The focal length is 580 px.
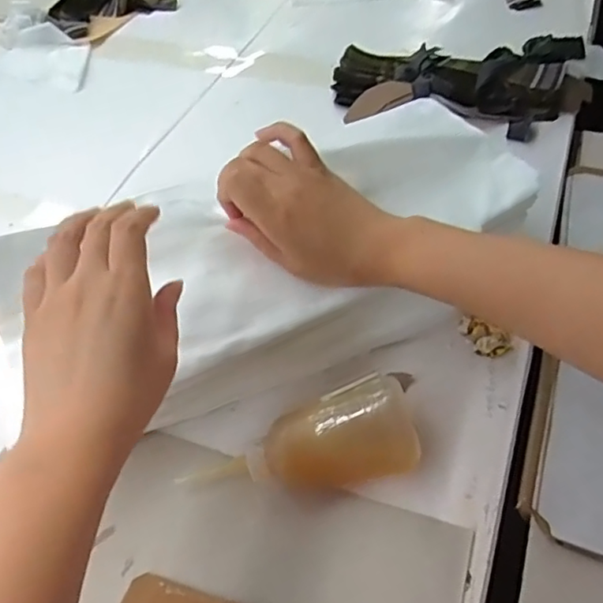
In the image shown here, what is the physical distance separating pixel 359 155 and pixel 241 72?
1.099 feet

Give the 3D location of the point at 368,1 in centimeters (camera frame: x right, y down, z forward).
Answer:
(10.3, -45.8, 88.5)

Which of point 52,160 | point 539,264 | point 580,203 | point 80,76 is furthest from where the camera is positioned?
point 80,76

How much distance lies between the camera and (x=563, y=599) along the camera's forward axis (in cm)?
38.1

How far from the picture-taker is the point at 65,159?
0.722 meters

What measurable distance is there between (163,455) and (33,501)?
0.201 m

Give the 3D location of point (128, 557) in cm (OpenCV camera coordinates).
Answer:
(-12.1, 18.0, 40.8)

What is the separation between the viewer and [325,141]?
659 millimetres

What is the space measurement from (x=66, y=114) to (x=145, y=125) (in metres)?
0.108

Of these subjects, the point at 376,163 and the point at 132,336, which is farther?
the point at 376,163

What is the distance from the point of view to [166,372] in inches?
12.54

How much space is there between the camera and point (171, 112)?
77.4 centimetres

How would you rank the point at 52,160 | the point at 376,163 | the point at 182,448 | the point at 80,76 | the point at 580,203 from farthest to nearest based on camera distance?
the point at 80,76
the point at 52,160
the point at 580,203
the point at 376,163
the point at 182,448

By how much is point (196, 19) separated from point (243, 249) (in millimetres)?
613

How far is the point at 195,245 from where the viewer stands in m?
0.449

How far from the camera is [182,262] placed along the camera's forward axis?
444 millimetres

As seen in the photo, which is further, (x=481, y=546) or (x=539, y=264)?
(x=481, y=546)

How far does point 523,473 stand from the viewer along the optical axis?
1.412 feet

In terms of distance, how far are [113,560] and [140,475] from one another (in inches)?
2.32

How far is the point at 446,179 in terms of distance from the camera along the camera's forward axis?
486 millimetres

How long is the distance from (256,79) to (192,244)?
15.58 inches

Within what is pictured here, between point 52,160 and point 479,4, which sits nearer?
point 52,160

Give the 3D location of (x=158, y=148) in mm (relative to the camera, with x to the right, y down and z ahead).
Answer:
(-173, -184, 698)
